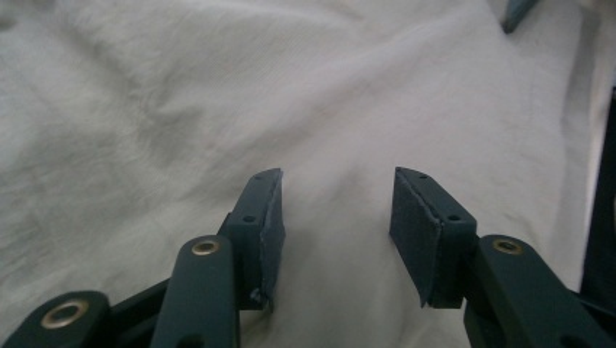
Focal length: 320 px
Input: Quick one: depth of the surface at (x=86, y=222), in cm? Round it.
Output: 11 cm
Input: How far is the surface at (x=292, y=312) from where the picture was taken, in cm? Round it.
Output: 9 cm
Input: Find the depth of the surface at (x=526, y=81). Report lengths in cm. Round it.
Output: 17 cm
